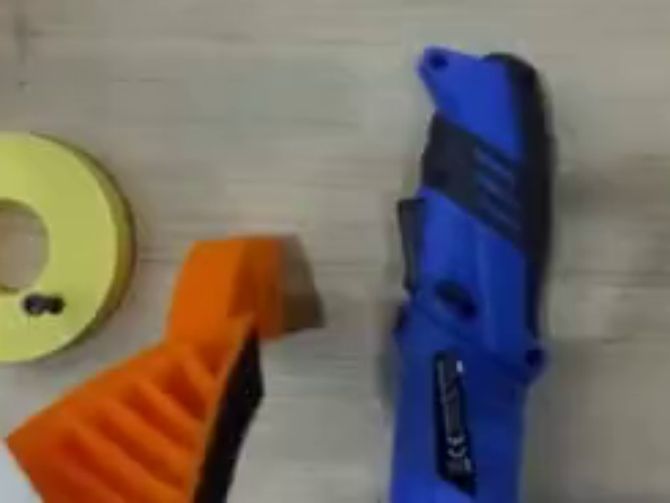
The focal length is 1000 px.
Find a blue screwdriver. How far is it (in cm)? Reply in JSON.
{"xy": [471, 362], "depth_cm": 34.7}
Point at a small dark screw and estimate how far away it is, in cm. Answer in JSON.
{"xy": [42, 310], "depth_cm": 36.9}
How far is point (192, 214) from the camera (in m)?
0.39
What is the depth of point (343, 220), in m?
0.39
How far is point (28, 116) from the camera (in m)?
0.39
